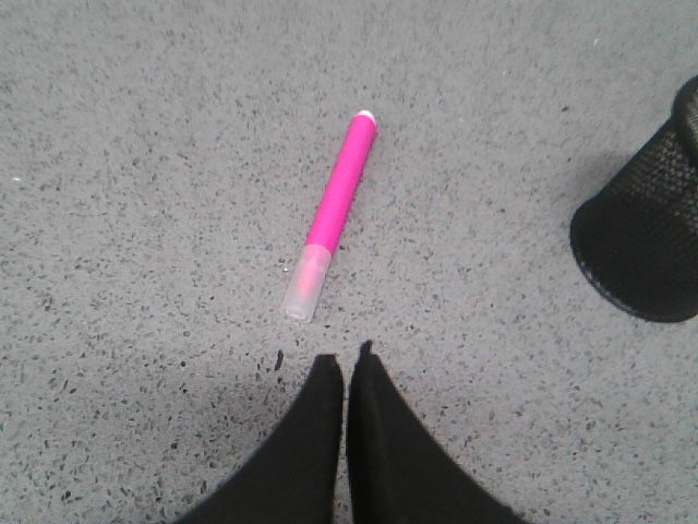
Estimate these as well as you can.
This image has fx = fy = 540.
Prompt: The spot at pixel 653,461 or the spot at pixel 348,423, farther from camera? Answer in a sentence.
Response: I'd go with the spot at pixel 653,461.

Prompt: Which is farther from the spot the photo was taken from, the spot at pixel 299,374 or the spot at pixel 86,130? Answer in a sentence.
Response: I think the spot at pixel 86,130.

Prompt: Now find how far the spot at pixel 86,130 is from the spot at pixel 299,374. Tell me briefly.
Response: Somewhere around 0.171 m.

